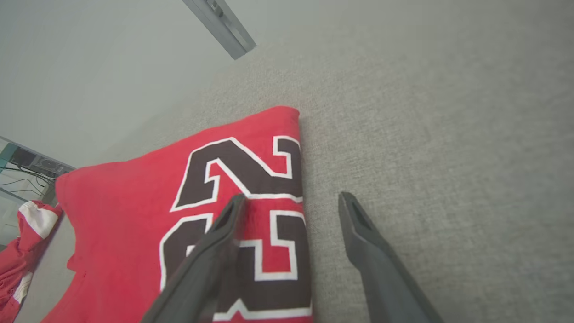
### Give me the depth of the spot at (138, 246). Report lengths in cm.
12.5 centimetres.

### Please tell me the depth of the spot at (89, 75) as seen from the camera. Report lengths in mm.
638 millimetres.

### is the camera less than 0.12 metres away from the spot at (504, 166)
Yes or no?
Yes.

